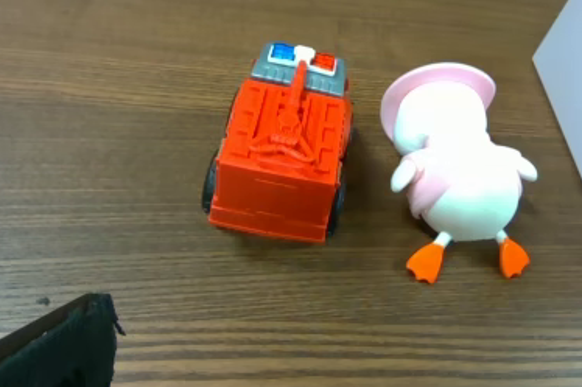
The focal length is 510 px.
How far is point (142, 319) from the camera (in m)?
0.204
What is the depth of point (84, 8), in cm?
31.5
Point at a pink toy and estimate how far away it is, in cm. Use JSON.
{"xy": [461, 173], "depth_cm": 23.5}
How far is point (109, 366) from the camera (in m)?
0.094
